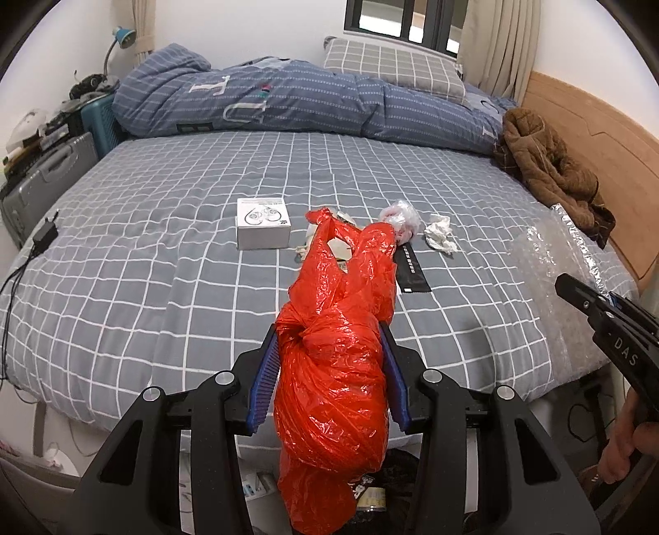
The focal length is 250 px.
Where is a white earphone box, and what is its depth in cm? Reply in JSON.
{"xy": [262, 219], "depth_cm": 32.2}
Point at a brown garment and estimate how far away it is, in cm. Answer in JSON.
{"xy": [522, 138], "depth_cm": 66.5}
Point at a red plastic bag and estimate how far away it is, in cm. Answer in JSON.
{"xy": [330, 400], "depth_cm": 7.9}
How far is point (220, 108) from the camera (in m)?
0.681
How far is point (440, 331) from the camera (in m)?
0.262
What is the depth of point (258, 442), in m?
0.191
